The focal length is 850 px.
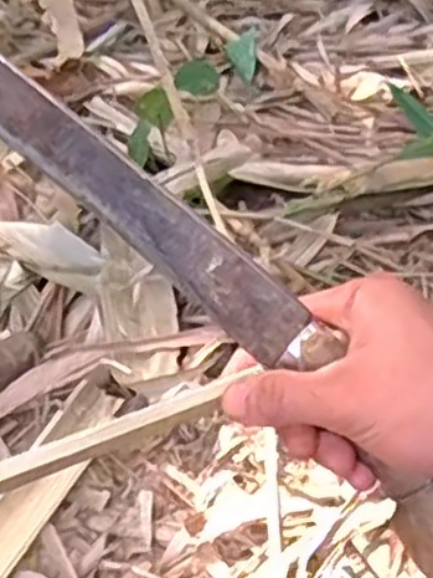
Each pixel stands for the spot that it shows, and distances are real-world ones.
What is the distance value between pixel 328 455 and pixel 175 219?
0.124 meters

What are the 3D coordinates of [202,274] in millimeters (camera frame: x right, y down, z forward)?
(-6, -6, 383)

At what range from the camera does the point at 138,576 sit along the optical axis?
2.266ft

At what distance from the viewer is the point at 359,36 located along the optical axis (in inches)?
48.68

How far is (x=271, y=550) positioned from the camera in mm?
664

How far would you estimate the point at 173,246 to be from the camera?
0.387m

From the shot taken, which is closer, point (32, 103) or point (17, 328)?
point (32, 103)

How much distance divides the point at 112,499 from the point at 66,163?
0.401m

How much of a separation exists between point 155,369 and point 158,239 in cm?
35.2

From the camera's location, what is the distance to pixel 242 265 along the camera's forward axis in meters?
0.372

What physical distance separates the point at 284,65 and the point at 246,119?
0.121m

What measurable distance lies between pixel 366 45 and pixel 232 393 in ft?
3.046

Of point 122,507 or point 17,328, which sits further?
point 17,328

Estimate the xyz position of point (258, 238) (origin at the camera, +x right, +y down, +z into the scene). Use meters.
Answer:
(0.040, -0.048, 0.810)

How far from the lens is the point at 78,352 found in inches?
28.82

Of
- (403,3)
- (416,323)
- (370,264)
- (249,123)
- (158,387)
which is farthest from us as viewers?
(403,3)

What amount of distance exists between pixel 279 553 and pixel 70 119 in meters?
0.409

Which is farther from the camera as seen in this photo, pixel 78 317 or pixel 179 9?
pixel 179 9

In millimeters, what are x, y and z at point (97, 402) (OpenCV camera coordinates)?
(-105, 100, 741)

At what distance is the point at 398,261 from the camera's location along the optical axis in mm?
801

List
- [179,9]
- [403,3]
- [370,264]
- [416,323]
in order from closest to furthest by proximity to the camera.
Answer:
[416,323], [370,264], [179,9], [403,3]

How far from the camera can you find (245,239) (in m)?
0.806

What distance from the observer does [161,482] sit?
0.723m
